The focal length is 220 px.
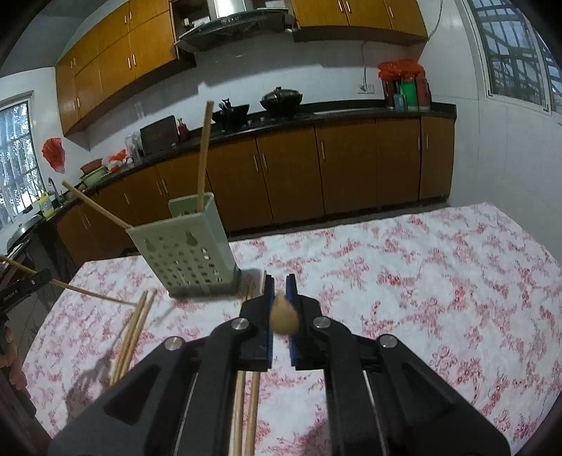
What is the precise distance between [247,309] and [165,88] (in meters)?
2.225

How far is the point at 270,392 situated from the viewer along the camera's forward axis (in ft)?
0.583

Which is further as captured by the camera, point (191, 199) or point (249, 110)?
point (249, 110)

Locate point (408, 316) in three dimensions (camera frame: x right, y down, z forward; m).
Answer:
(0.161, 0.110, 0.219)

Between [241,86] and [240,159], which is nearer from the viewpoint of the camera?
[240,159]

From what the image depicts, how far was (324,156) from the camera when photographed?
52.73 inches

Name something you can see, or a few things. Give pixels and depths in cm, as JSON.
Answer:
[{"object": "holder", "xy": [188, 254], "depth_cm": 27.2}]

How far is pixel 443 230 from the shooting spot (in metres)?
0.341

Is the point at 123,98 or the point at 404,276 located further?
the point at 123,98

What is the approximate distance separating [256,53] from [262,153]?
3.346 feet

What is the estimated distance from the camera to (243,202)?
4.964 feet

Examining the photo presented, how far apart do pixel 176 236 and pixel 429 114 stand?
1.719 metres

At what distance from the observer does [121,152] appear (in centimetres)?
174.1

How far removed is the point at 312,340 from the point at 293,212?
1495 millimetres

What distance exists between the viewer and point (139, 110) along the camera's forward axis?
1.584 m

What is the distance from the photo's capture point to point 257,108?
1.653 metres

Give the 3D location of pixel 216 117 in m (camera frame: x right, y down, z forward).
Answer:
(-0.460, -0.811, 1.379)

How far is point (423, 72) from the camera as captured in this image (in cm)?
119.7
